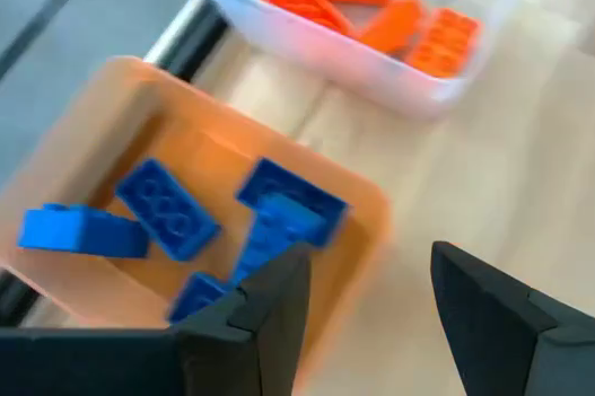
With the blue block seen at 181,226 and the orange bin seen at 139,117 compared, the object at the smaller distance from the fingertips is the blue block.
The way the blue studded plastic brick seen at 203,289 must go, vertically in the frame, to land at the blue block seen at 181,226 is up.
To line up with the blue studded plastic brick seen at 203,289, the gripper should sidestep left.
